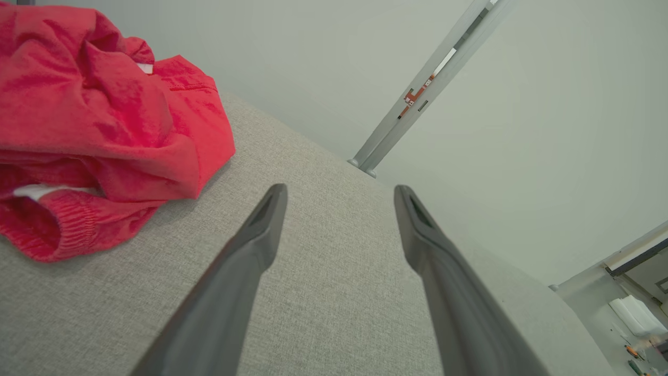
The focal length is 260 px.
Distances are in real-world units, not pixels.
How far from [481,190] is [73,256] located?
0.918 m

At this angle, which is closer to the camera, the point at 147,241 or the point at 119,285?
the point at 119,285

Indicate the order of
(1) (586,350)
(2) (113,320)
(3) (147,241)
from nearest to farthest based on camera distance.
(2) (113,320) < (3) (147,241) < (1) (586,350)

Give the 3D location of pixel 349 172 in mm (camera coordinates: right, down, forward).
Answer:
(25, -27, 441)

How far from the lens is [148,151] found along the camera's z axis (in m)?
0.152

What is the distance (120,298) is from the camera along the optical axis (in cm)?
16.0

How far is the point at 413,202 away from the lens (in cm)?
9.4

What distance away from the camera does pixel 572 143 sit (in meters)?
0.710

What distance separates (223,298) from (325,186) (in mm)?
297

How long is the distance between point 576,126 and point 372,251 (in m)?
0.754

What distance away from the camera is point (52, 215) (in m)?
0.147

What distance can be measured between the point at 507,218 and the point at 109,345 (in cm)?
101.9

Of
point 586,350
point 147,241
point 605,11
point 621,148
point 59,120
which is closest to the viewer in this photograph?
point 59,120

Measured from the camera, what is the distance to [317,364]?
19.7 cm

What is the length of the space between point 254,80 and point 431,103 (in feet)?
1.566

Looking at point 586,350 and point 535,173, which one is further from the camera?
point 535,173

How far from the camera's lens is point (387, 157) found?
2.582 feet

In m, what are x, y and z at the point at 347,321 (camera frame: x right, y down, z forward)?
(0.012, 0.119, 0.233)

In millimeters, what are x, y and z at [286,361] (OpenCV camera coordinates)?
(-34, 125, 187)

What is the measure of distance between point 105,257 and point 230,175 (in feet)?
0.427

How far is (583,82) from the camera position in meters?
0.619

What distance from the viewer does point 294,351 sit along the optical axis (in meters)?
0.195

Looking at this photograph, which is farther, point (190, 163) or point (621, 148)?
point (621, 148)
